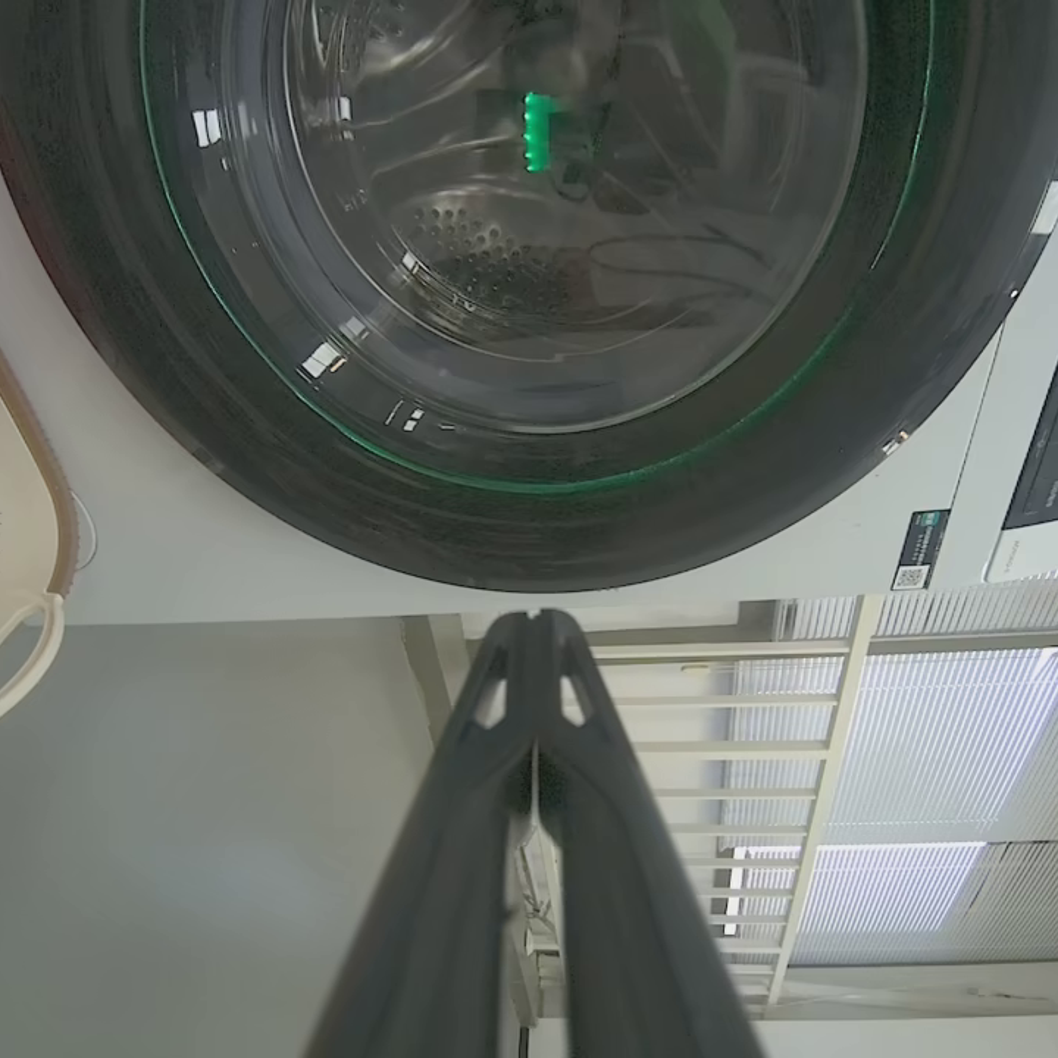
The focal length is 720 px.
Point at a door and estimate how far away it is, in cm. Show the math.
Position in the image: (180, 353)
Edges: (62, 296), (1019, 296)
Size in the image = 1019 - 62 = 957 px
Physical size ~ 47.1 cm
Depth = focal length * physical size / size in the image = 720 * 47.1 / 957 = 35.4 cm
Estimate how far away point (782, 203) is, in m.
0.357
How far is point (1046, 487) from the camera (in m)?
0.454
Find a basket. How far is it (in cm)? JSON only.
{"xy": [19, 469], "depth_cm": 45.7}
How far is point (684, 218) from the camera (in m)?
0.381
